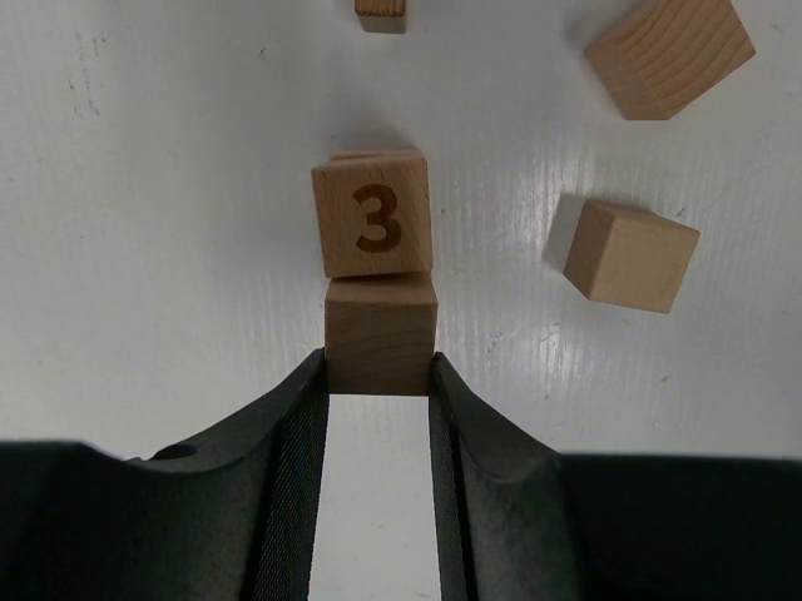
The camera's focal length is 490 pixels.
fingertips to the plain wood block at (658, 59) - 4.8 inches
end effector tip to the plain cube at (382, 316) distance - 0.9 inches
